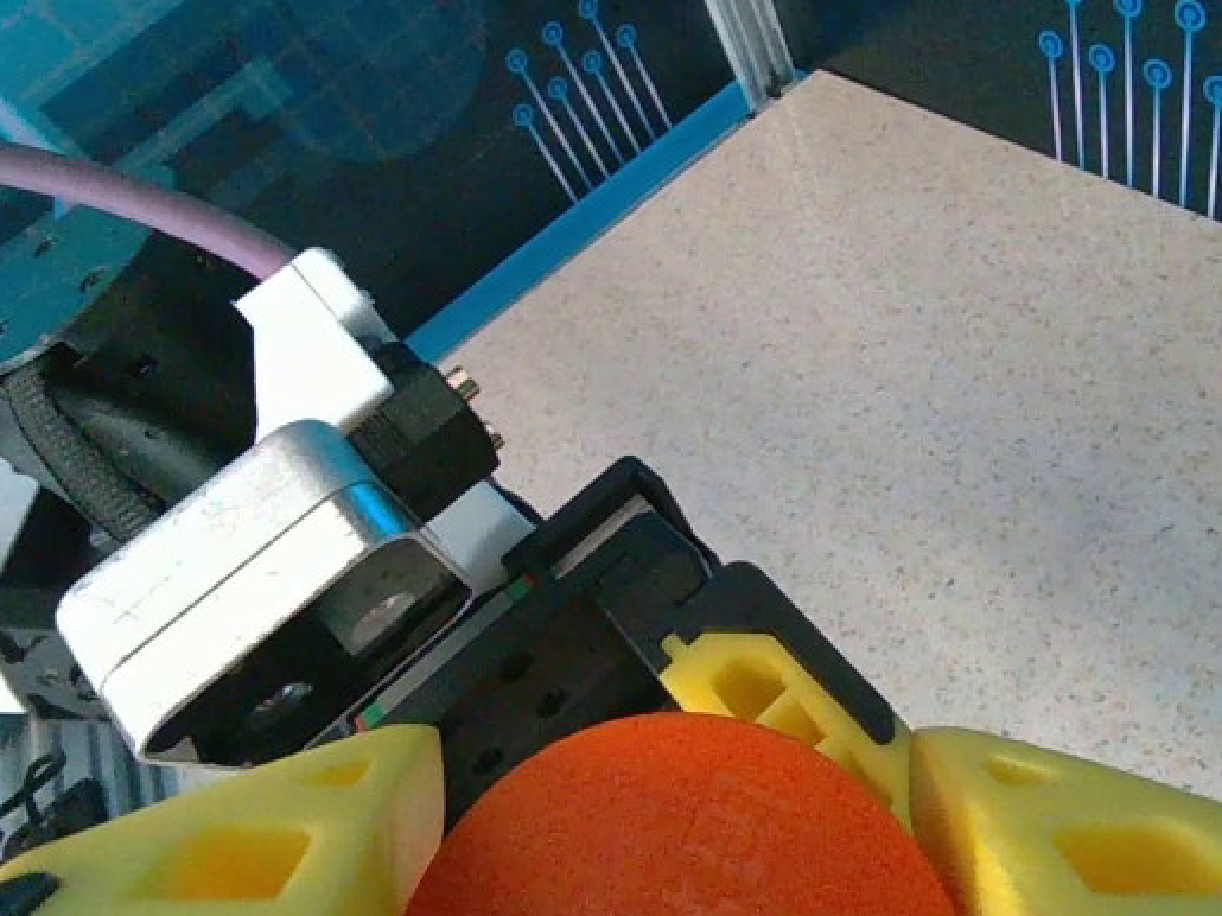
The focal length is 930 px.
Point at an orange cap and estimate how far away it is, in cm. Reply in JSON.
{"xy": [675, 850], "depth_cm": 7.4}
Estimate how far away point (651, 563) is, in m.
0.170
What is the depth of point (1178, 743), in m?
0.384
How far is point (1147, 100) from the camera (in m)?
0.523
